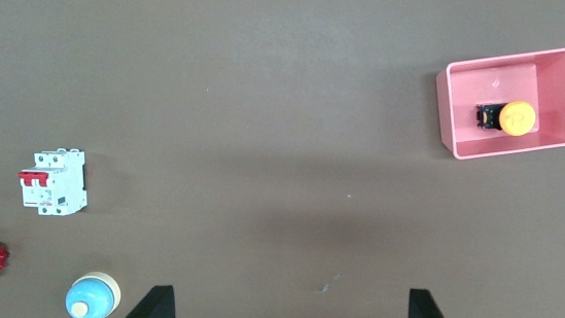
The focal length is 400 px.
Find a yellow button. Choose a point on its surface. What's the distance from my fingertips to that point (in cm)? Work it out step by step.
Where the fingertips would meet: pixel (295, 298), depth ≈ 16.4 cm
Yellow button: pixel (517, 115), depth ≈ 43.0 cm
Forward = object depth − fingertip depth = 43.0 − 16.4 = 26.6 cm
Right of the fingertips ≈ 22.3 cm
Down from the fingertips ≈ -10.1 cm
Distance = √(forward² + right² + down²) = √(26.6² + 22.3² + (-10.1)²) = 36.2 cm
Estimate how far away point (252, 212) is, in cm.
53.2
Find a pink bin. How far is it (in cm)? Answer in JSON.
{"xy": [541, 77], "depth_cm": 49.5}
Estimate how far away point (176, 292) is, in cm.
54.7
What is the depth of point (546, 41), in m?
0.502
